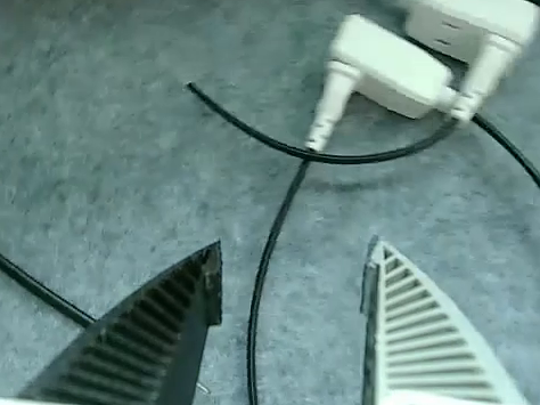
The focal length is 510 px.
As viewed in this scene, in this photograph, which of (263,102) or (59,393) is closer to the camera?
(59,393)

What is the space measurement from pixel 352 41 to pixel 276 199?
0.242 feet

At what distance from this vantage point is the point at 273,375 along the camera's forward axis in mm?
218

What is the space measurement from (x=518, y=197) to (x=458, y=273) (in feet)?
0.141

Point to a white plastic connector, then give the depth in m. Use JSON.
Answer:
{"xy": [387, 66], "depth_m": 0.208}

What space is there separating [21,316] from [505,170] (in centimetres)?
22.1

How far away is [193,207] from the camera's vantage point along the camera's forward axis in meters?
0.229

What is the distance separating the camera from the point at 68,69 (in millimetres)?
239

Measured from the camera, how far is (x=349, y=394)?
0.217 meters

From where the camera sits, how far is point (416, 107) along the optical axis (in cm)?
22.0

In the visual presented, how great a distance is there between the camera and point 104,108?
0.774 ft

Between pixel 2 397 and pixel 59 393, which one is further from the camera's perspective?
pixel 2 397

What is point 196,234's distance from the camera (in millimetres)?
227

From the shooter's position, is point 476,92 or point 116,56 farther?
point 116,56

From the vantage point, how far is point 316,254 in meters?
0.226

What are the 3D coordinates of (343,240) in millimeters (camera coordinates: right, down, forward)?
(32, 16, 227)

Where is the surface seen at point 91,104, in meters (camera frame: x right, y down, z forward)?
(-0.083, -0.046, 0.236)
